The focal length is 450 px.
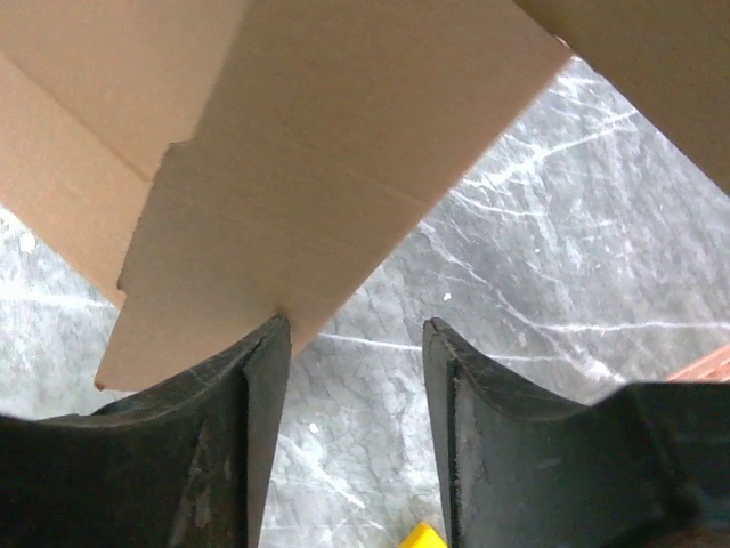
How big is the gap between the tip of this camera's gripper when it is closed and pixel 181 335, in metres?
0.063

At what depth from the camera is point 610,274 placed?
308 millimetres

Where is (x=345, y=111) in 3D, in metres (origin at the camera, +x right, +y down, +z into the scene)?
(-0.007, -0.039, 0.110)

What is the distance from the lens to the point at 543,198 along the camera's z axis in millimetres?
311

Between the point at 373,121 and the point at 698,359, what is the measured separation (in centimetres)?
31.2

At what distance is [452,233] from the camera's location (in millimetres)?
285

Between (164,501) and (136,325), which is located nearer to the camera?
(164,501)

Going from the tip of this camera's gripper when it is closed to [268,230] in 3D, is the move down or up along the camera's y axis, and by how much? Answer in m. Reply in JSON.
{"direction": "up", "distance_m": 0.029}

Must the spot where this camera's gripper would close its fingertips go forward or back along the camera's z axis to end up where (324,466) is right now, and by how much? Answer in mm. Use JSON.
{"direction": "forward", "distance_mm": 78}

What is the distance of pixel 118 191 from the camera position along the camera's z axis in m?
0.234

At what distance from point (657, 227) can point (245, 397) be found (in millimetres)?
340

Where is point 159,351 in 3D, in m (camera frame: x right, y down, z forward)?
(-0.076, 0.028, 0.158)

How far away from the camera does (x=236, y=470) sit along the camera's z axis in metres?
0.090

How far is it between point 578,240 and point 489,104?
22.9 cm

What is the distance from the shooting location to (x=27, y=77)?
0.738 ft

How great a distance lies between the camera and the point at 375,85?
10.7cm

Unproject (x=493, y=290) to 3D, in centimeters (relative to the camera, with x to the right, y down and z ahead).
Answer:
(7.5, 1.2, 28.1)

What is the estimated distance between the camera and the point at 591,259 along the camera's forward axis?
0.307 meters

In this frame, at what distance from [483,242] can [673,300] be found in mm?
150

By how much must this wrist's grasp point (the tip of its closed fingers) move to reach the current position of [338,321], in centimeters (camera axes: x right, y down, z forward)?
(-1.7, 1.1, 10.1)

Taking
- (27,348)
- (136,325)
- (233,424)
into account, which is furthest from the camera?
(27,348)

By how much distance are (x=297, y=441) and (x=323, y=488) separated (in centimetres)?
2.7

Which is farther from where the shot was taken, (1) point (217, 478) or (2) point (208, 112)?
(2) point (208, 112)

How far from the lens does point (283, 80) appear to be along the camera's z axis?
0.343 feet

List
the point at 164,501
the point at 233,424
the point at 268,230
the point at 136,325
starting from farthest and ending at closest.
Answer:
the point at 136,325 → the point at 268,230 → the point at 233,424 → the point at 164,501

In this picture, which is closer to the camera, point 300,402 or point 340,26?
point 340,26

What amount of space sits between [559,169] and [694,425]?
0.322 meters
